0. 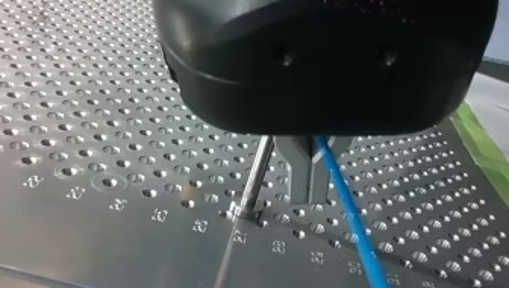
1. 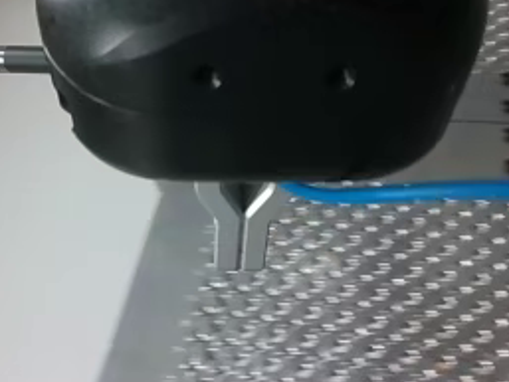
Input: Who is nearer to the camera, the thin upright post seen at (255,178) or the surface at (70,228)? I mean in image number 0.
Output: the surface at (70,228)
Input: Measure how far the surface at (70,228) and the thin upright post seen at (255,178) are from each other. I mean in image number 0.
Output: 8.8cm
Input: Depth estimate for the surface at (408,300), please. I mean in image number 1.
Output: 39.4cm
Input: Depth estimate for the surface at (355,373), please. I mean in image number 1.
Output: 36.7cm
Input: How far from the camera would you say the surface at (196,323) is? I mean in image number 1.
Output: 40.0cm
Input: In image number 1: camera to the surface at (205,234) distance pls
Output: 44.6cm
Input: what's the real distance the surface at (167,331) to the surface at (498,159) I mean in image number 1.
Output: 26.6cm
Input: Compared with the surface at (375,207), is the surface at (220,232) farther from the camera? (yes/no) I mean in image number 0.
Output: no
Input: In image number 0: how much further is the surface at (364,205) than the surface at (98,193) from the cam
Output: 5.8cm
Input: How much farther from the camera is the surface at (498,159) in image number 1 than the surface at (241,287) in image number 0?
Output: 26.0cm
